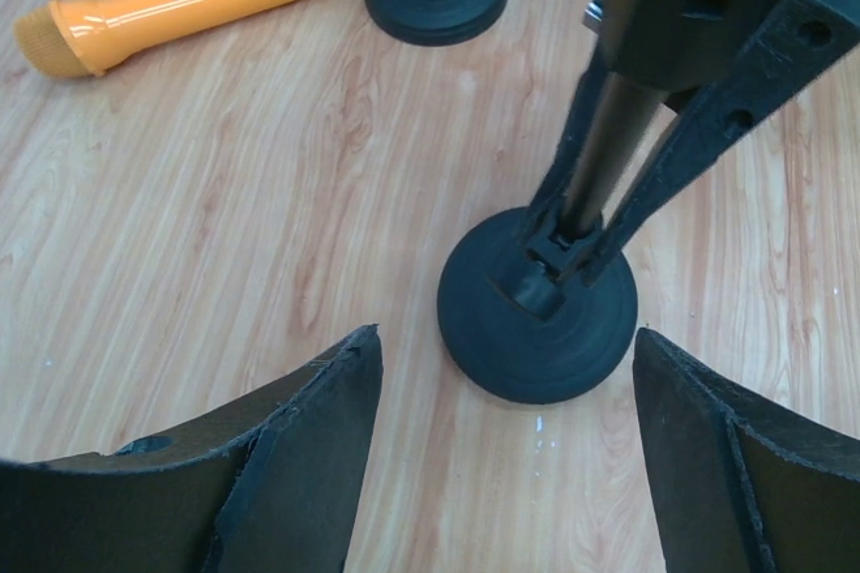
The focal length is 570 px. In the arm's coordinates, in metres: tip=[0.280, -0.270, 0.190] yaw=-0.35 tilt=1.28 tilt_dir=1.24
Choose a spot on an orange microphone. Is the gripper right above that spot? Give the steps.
Orange microphone: pixel (77, 34)
Where the gripper would land: (520, 428)
Offset right in the image ≈ -0.290 m
Offset up in the image ≈ 0.239 m
Image right, in the arm's axes = (cos(yaw), sin(yaw)) = (cos(-0.35), sin(-0.35)) = (0.939, -0.343)
Image up, in the arm's axes = (-sin(yaw), cos(yaw)) = (0.343, 0.939)
Move = offset right * image right + offset up * image up = -0.290 * (0.939, -0.343) + 0.239 * (0.343, 0.939) = (-0.190, 0.324) m
New position = tip + move = (0.280, -0.270) + (-0.190, 0.324) = (0.090, 0.054) m
Distance to move = sqrt((-0.190)^2 + 0.324^2) = 0.376 m
Lined up (within 0.02 m)? 0.376 >= 0.02, so no
